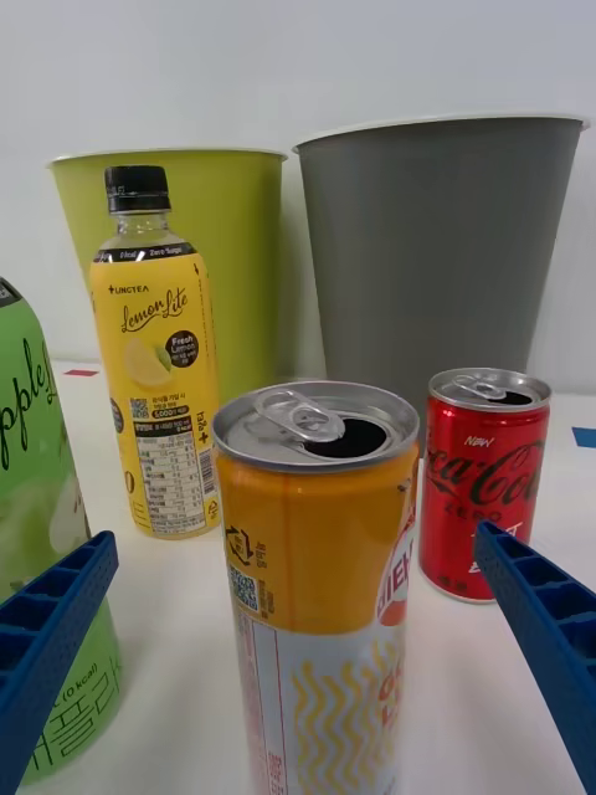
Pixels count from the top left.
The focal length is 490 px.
Find the true width of the yellow bottle. I need it in centimeters. Return JSON. -> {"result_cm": 6.0}
How far does the yellow bottle extend at its longest (centimeters)? Return JSON. -> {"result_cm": 20.5}
What's the depth of the yellow bottle in this frame (centimeters)? Return JSON. -> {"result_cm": 24.4}
